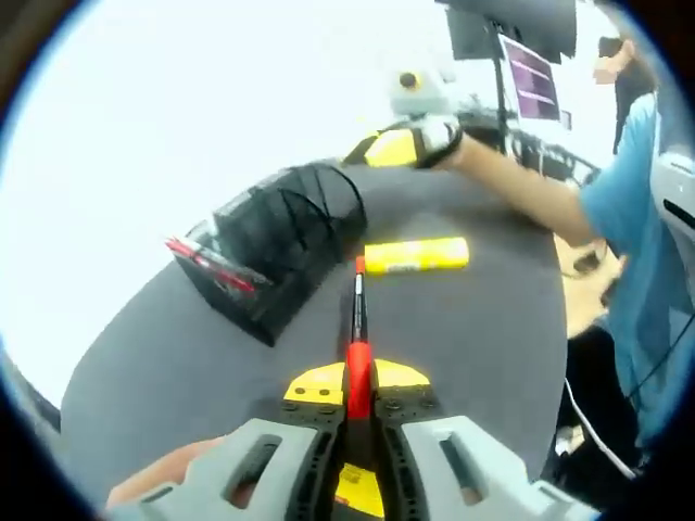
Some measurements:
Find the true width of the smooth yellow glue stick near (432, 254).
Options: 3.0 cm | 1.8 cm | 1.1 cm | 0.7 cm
3.0 cm
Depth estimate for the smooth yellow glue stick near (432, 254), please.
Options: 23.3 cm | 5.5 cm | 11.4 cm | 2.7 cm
23.3 cm
